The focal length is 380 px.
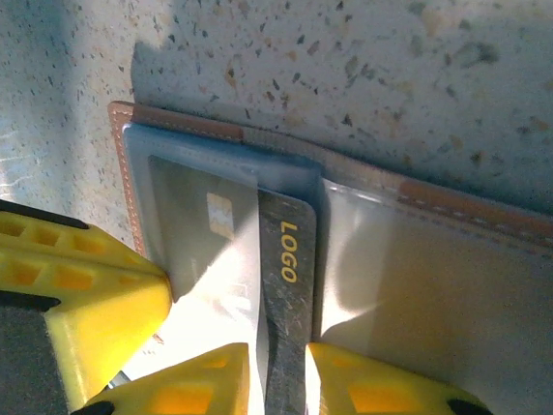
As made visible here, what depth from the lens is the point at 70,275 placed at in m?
0.105

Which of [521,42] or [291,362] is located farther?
[291,362]

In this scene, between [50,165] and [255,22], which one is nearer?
[255,22]

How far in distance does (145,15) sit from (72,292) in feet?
0.253

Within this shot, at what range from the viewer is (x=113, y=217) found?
0.169 metres

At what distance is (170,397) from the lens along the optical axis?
0.226 feet

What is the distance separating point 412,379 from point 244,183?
0.053 meters

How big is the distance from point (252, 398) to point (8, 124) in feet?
0.732

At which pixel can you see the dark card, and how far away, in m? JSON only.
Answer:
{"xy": [285, 275], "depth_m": 0.090}

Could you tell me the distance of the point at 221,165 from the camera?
8.9cm

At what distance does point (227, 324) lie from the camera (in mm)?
114

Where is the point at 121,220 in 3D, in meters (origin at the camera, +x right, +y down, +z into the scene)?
(-0.068, 0.006, 0.164)

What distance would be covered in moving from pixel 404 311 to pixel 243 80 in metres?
0.062

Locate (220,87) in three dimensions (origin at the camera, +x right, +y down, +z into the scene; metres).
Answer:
(-0.014, -0.030, 0.095)

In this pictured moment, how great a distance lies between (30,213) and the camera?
0.122m

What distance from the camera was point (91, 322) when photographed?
0.313 feet

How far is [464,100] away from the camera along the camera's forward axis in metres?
0.060

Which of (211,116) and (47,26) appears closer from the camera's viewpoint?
(211,116)
